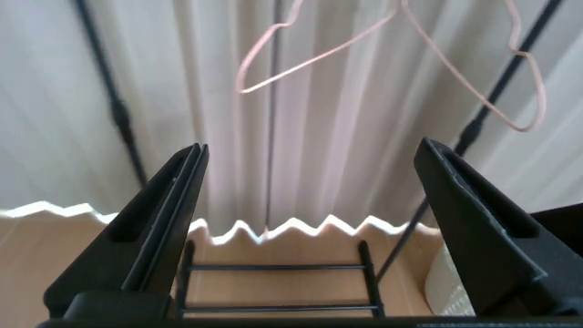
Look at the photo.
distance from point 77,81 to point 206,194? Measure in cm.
54.1 centimeters.
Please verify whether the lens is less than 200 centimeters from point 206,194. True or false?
True.
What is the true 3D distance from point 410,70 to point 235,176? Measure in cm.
69.0 centimeters.
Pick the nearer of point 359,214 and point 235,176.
Point 235,176.
